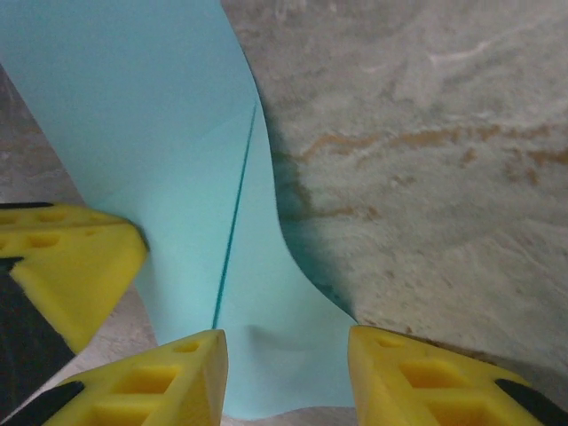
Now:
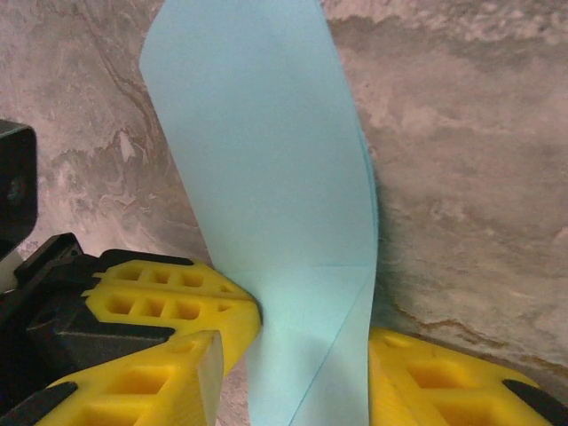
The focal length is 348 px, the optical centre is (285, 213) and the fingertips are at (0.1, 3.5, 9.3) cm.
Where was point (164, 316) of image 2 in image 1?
[10, 248]
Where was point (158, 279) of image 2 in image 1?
[3, 221]
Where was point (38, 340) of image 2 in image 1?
out of view
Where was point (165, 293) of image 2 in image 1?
[12, 230]
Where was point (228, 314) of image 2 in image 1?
[97, 237]
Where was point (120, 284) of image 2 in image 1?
out of view
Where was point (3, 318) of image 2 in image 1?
out of view
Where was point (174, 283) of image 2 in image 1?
[25, 222]
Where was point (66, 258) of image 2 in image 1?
out of view
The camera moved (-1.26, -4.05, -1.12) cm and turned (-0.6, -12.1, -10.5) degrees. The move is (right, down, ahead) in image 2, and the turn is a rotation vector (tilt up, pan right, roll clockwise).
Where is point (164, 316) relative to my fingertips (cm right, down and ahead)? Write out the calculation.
In image 1: (10, 248)
Lens distortion: small
Corrected for the turn = (10, 248) rotated by (0.6, 12.1, 10.5) degrees = (112, 202)
Shift in y = 202 - 316 = -114 px
Pixels from centre = 202 - 213 = -11 px
Depth = (focal length × move down - pixels from centre × move ahead) / shift = (348 × (-4.05) - (-11) × (-1.12)) / (-114) = (-1409.4 - 12.32) / (-114) = -1421.72 / (-114) = 12.5 cm
Right of the camera = (x - centre x) × depth / focal length = (164 - 285) × 12.5 / 348 = -4.3 cm
Down from the camera = (y - centre y) × depth / focal length = (316 - 213) × 12.5 / 348 = 3.7 cm
Offset = (right, down, depth) - fingertips = (-4.3, 3.7, 12.5) - (0.1, 3.5, 9.3) = (-4.4, 0.2, 3.2) cm
Between the fingers? no
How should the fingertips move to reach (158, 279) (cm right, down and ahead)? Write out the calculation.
In image 1: (3, 221)
Lens distortion: small
Corrected for the turn = (3, 221) rotated by (0.6, 12.1, 10.5) degrees = (111, 178)
Shift in y = 178 - 279 = -101 px
Pixels from centre = 178 - 213 = -35 px
Depth = (focal length × move down - pixels from centre × move ahead) / shift = (348 × (-4.05) - (-35) × (-1.12)) / (-101) = (-1409.4 - 39.2) / (-101) = -1448.6 / (-101) = 14.3 cm
Right of the camera = (x - centre x) × depth / focal length = (158 - 285) × 14.3 / 348 = -5.2 cm
Down from the camera = (y - centre y) × depth / focal length = (279 - 213) × 14.3 / 348 = 2.7 cm
Offset = (right, down, depth) - fingertips = (-5.2, 2.7, 14.3) - (0.1, 3.5, 9.3) = (-5.3, -0.8, 5.0) cm
Between the fingers? no
